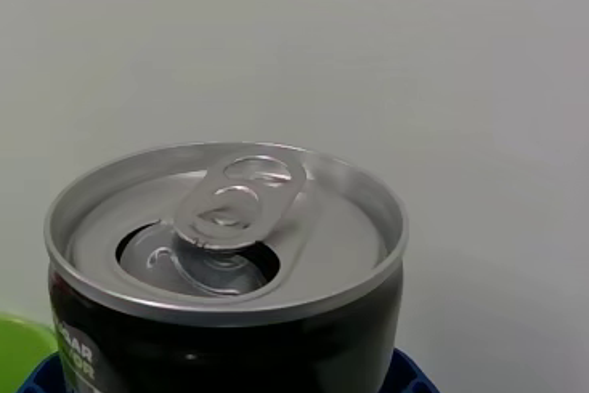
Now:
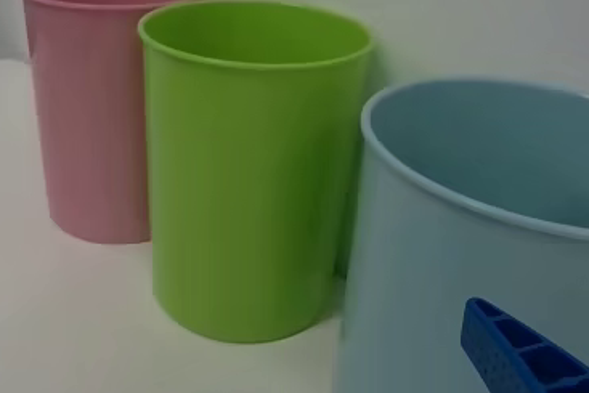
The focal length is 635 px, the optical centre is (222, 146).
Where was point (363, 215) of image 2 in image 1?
out of view
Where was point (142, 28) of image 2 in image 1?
out of view
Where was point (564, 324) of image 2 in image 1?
out of view
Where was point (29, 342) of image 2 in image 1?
out of view
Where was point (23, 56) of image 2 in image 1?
out of view
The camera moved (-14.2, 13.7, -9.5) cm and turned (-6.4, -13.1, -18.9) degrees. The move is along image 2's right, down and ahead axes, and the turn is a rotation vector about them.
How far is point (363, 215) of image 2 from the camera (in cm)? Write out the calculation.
Same point in image 1: out of view, so can't triangulate
Depth ≈ 30.9 cm
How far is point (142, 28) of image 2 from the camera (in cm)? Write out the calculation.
Same point in image 1: out of view, so can't triangulate
Depth ≈ 43.0 cm
